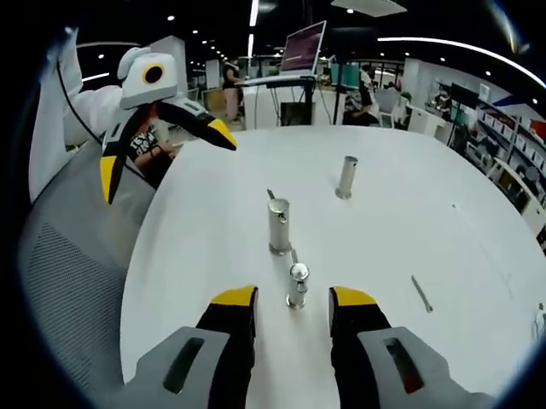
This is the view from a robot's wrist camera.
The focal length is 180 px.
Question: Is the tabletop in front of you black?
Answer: No, it's white.

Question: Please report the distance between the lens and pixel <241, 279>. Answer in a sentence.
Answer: The z-distance from the camera to pixel <241, 279> is 7 inches.

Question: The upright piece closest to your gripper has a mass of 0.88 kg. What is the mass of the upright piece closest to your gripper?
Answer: Its mass is 0.88 kg.

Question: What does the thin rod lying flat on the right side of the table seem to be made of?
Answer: It seems to be made of metal.

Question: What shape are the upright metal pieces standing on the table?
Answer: They are roughly cylindrical, like short upright tubes.

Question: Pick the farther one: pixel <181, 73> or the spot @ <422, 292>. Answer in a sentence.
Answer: Depth comparison of pixel <181, 73> and the spot @ <422, 292>: the farther is pixel <181, 73>.

